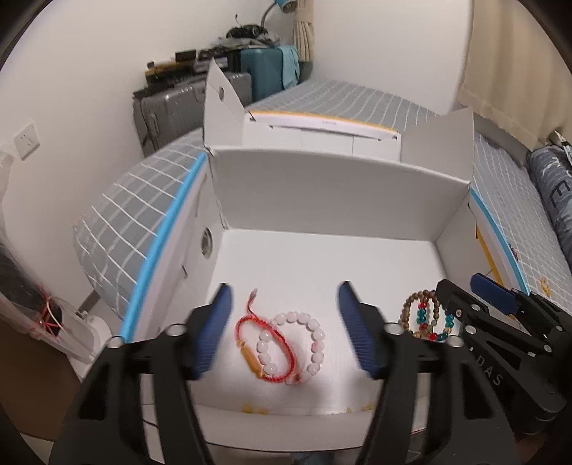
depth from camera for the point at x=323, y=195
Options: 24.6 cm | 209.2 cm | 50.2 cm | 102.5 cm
24.6 cm
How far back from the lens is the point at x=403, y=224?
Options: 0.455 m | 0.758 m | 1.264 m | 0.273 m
0.273 m
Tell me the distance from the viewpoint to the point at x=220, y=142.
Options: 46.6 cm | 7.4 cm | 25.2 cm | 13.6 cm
25.2 cm
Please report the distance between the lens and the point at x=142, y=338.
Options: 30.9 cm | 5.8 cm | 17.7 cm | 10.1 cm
10.1 cm
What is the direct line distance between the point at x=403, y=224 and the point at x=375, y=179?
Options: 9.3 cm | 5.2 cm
9.3 cm
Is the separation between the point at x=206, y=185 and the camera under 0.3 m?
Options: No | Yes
Yes
